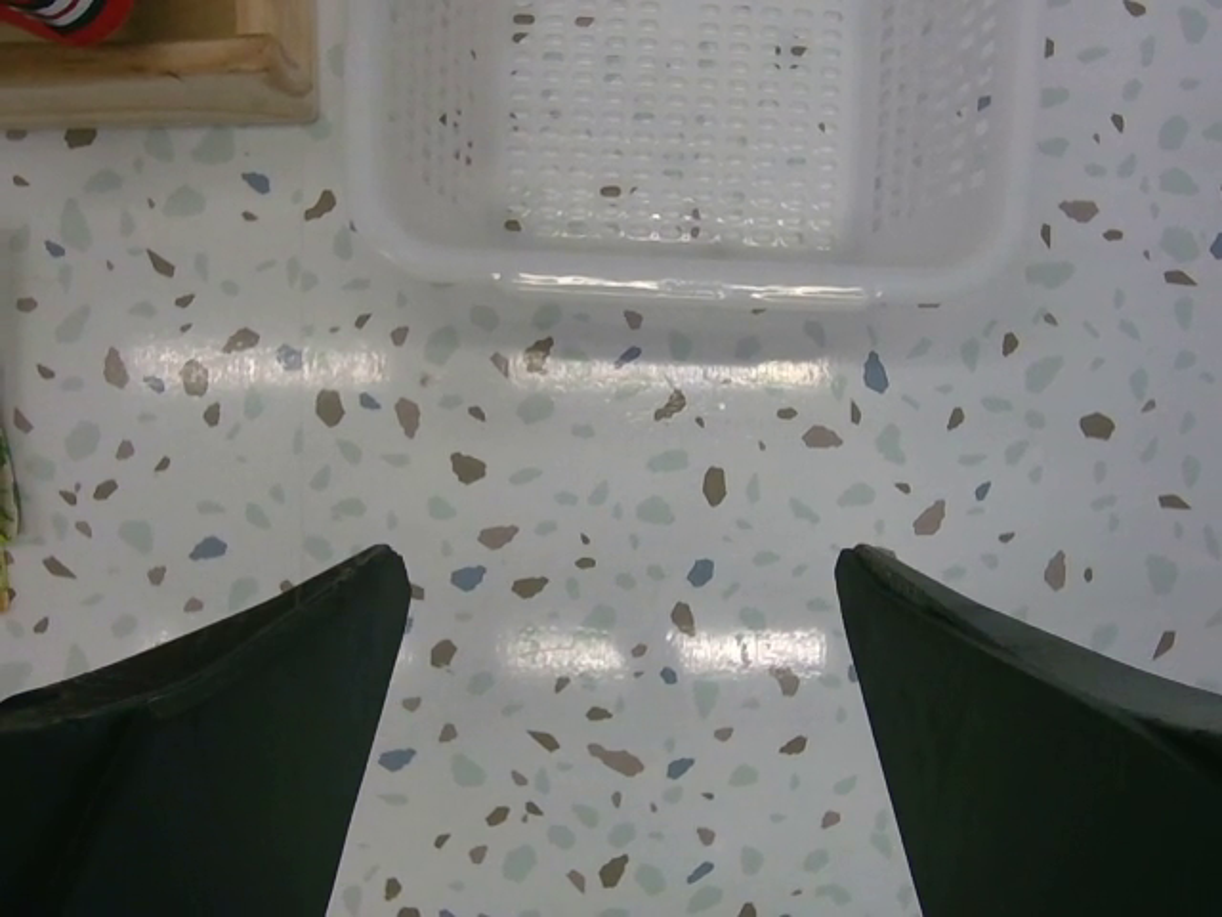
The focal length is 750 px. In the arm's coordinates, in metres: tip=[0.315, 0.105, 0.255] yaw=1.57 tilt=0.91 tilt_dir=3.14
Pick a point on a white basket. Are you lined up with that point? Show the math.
White basket: pixel (799, 151)
Where the gripper would land if lowered vertically: (620, 521)
Error right in the picture ≈ 0.092 m
Error up in the picture ≈ 0.192 m
Picture right, in the arm's axes = (cos(yaw), sin(yaw)) = (cos(1.57), sin(1.57)) = (0.001, 1.000)
Picture up, in the arm's axes = (-sin(yaw), cos(yaw)) = (-1.000, 0.001)
Move = error right * picture right + error up * picture up = 0.092 * (0.001, 1.000) + 0.192 * (-1.000, 0.001) = (-0.192, 0.092) m
New position = tip + move = (0.315, 0.105) + (-0.192, 0.092) = (0.123, 0.197) m
Distance to move = sqrt((-0.192)^2 + 0.092^2) = 0.213 m
Lined up (within 0.02 m)? 0.213 >= 0.02, so no
